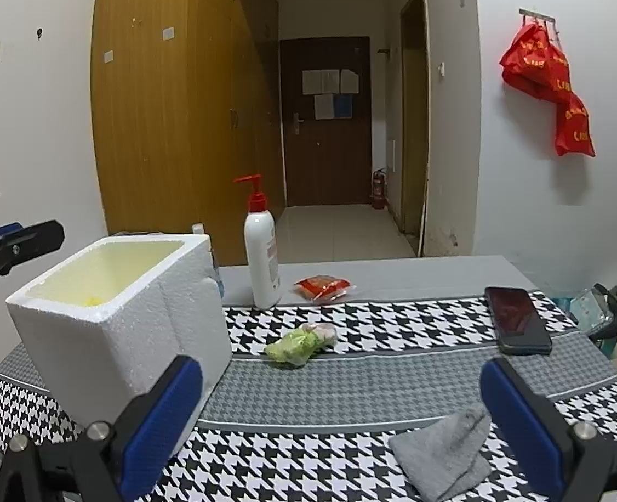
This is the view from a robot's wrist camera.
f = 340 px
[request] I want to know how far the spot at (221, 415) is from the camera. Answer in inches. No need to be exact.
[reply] 12 inches
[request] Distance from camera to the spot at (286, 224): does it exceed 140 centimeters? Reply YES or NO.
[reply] YES
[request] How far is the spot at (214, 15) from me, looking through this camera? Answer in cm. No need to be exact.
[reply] 150 centimeters
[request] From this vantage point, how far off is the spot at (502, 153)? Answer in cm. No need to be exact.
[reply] 122 centimeters
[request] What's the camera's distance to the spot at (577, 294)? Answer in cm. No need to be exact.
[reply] 134 centimeters
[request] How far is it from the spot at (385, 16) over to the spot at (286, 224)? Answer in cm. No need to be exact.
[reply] 263 centimeters
